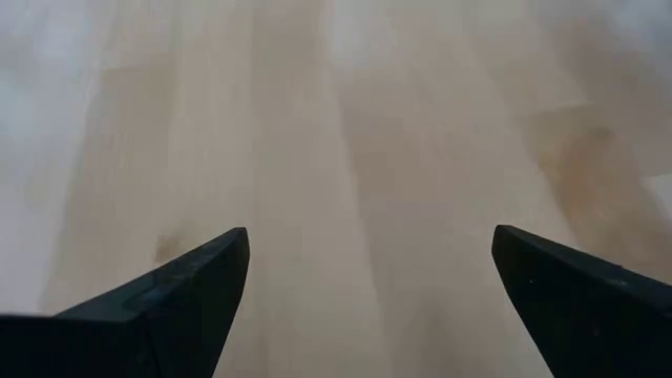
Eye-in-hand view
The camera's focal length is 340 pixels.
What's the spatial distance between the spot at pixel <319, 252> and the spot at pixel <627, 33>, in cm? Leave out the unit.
25.7

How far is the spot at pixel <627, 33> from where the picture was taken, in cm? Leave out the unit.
23.2

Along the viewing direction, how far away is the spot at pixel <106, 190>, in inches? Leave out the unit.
6.9

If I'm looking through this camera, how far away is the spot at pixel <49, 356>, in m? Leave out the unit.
0.043

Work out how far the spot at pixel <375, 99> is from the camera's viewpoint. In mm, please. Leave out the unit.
204

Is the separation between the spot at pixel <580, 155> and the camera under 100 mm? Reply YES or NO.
NO.

